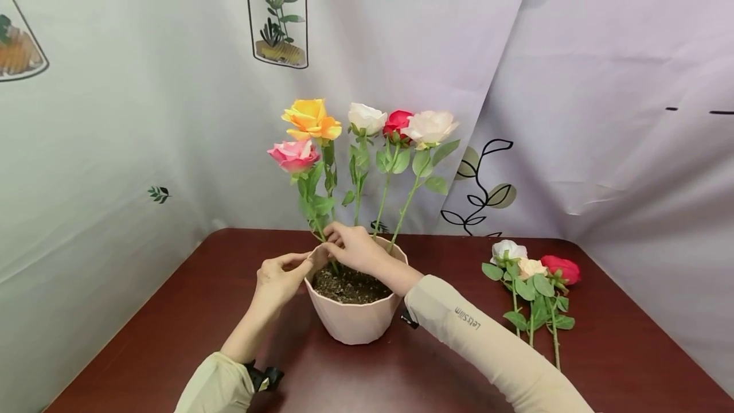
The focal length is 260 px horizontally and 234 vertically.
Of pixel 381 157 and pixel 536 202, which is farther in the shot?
pixel 536 202

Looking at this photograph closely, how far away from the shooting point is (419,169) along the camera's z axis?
44.2cm

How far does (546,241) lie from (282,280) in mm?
715

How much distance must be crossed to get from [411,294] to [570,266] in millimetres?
434

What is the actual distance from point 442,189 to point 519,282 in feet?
0.941

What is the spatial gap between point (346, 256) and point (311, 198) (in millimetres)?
118

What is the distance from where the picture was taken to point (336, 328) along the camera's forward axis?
413 mm

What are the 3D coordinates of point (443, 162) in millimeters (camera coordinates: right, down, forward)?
(151, -106, 562)

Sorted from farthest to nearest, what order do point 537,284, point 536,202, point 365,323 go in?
1. point 536,202
2. point 537,284
3. point 365,323

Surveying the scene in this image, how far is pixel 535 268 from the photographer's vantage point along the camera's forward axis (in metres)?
0.573

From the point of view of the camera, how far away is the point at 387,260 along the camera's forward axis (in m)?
0.391

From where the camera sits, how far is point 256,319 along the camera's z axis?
0.331 metres

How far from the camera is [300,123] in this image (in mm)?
397

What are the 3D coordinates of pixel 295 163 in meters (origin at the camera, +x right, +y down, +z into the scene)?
(-0.109, -0.067, 0.369)

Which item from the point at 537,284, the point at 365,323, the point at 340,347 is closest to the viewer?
the point at 365,323

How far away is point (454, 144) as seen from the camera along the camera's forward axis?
421 millimetres

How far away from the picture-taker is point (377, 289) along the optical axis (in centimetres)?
44.9

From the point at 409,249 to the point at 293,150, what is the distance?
1.487 feet

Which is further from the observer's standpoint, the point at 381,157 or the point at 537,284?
the point at 537,284

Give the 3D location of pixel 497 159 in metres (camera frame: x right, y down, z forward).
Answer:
(0.292, -0.123, 0.615)

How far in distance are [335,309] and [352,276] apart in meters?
0.109

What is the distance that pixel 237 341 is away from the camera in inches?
12.32
